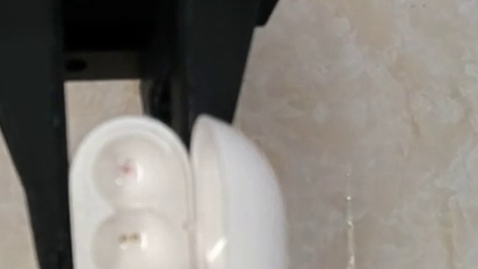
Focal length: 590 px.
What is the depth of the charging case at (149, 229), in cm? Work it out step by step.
True span ≈ 4.0 cm
Edge pixels: (72, 229), (285, 229)
Span in the image = 285 - 72 = 213 px
Distance from the camera = focal length × true span / span in the image = 590 × 4.0 / 213 = 11.1 cm
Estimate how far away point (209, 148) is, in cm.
10.7
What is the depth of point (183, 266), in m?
0.111
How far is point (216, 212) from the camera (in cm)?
10.3
